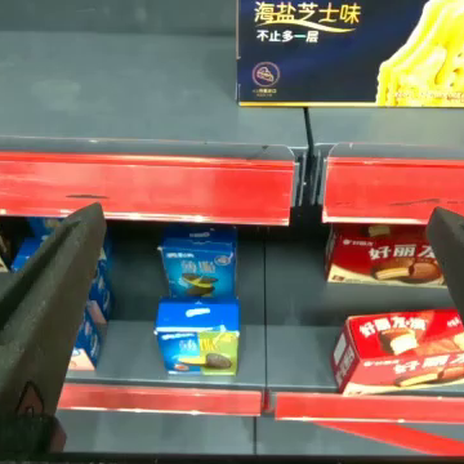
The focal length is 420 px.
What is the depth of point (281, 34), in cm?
21.8
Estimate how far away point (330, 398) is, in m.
0.505
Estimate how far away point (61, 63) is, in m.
0.280
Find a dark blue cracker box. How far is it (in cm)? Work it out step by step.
Position in the image: (199, 246)
Edge pixels: (163, 261), (236, 261)
Apparent size = 236 - 163 = 73 px
Actual size: about 8.8 cm
Depth = focal length * actual size / apparent size = 420 * 8.8 / 73 = 50.6 cm
